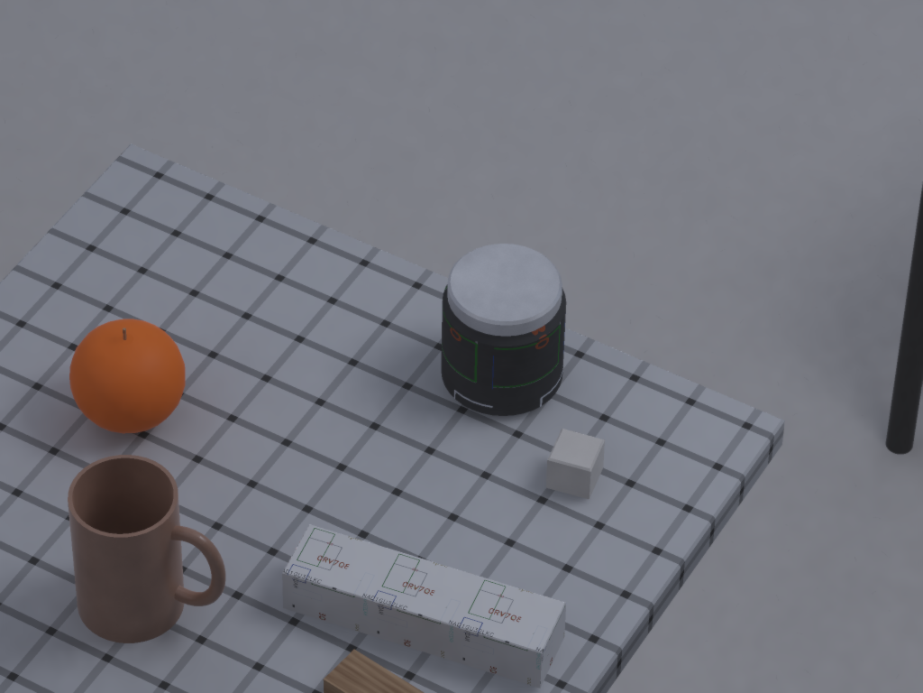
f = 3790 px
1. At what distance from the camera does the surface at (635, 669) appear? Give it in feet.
12.0 feet
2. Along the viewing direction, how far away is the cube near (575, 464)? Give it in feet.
8.8 feet
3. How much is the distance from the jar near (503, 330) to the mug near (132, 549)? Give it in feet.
1.1 feet
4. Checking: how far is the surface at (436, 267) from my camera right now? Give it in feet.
13.2 feet
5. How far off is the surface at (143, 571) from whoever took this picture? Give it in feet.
8.4 feet
